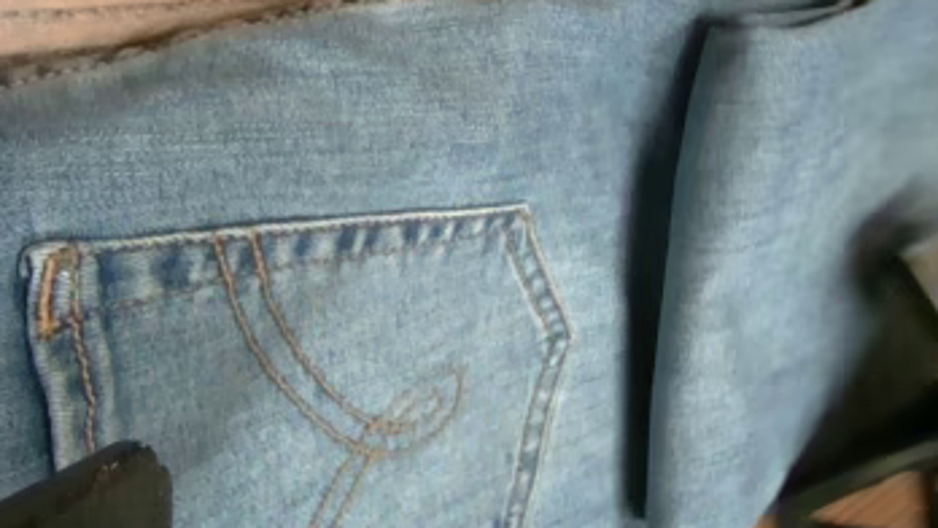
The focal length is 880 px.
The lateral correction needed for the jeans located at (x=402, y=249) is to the left.
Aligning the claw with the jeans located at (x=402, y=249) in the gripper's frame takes 42mm to the left and 31mm down.
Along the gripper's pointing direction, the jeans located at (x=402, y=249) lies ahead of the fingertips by 104mm.
